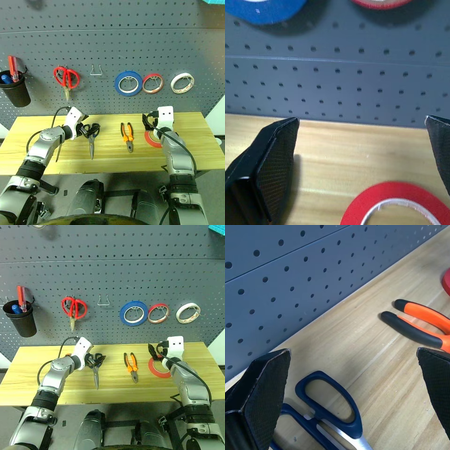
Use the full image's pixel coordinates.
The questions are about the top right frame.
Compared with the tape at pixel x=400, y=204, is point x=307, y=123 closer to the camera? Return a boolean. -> False
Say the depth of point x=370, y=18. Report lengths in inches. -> 6.5
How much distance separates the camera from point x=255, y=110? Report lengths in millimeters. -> 287
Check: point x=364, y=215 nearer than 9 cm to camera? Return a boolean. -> False
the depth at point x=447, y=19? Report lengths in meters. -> 0.156
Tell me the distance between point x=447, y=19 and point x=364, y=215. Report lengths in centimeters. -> 19.4
